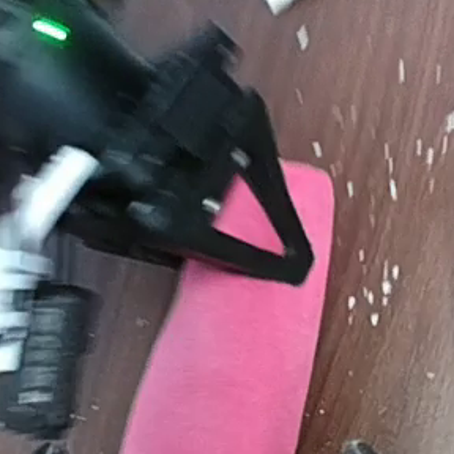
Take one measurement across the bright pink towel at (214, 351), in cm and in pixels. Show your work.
Actual size ≈ 6.3 cm
Opposite edges: (160, 338), (310, 376)
Size in pixels = √((310 - 160)² + (376 - 338)²) = 155 px
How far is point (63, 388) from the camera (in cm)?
15.7
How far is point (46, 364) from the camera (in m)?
0.155
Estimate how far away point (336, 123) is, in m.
0.269
